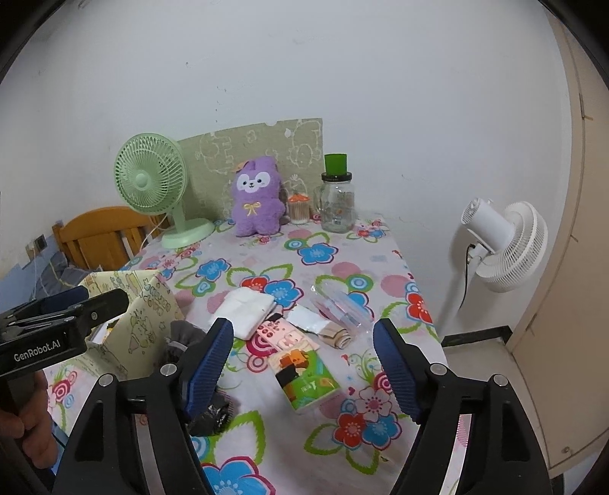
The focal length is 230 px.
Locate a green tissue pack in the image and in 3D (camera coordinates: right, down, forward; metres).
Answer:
[304, 374], at (0.002, 0.117, 0.221)

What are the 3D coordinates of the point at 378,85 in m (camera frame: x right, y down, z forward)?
(0.204, -0.472, 0.478)

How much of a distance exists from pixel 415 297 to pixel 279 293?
0.735 ft

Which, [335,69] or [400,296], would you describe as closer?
[400,296]

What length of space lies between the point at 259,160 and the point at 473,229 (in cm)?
61.8

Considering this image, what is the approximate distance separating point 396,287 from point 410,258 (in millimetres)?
428

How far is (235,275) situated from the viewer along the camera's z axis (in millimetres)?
443

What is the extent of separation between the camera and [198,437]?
0.172 meters

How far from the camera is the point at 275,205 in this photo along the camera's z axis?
0.574 meters

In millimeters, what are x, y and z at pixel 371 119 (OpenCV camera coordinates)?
(187, -384, 535)

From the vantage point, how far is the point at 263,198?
0.563 m

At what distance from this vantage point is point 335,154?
48.8 centimetres

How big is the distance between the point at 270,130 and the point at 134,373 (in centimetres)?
63.1

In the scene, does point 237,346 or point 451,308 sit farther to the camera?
point 451,308

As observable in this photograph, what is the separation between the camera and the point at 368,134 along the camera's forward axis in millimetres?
559

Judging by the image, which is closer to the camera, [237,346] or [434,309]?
[237,346]

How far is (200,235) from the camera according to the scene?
0.608m

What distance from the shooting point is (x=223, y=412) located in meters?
0.184
